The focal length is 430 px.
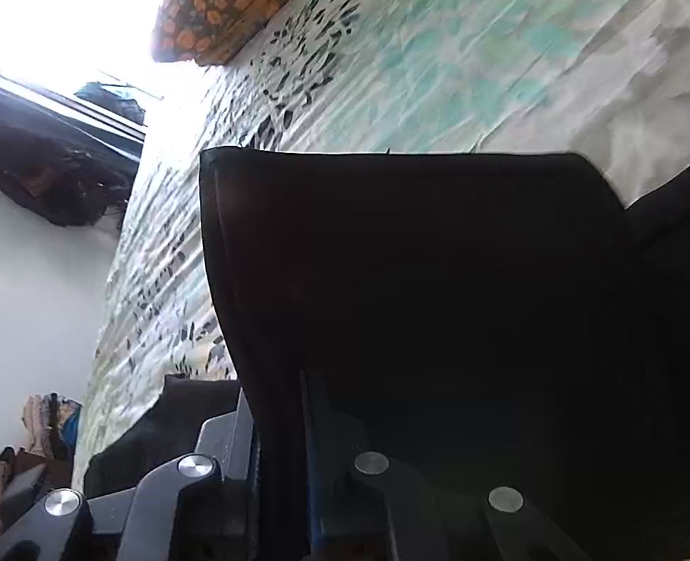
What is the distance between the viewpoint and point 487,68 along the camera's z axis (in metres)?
0.31

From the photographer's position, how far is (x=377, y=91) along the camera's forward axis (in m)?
0.44

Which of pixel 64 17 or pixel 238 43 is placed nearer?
pixel 238 43

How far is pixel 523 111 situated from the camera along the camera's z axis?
27.1 cm

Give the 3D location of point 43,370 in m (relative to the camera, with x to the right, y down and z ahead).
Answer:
(-1.591, 0.503, 1.869)

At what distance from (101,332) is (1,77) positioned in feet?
8.50

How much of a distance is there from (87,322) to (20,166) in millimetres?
1073

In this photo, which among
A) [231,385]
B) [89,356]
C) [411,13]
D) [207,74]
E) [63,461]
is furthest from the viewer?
[89,356]

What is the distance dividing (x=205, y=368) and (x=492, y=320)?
41.0 cm

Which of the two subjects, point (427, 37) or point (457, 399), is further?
point (427, 37)

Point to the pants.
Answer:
(414,292)

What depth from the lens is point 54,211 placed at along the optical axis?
2.25m

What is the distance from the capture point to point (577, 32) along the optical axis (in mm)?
245

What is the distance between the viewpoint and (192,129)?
1.05 meters

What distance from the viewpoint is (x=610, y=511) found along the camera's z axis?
5.26 inches

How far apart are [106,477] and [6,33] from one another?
130.50 inches

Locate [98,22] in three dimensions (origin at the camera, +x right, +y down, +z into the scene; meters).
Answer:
(-1.693, -1.867, 2.309)

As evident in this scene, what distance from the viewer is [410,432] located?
0.13 metres
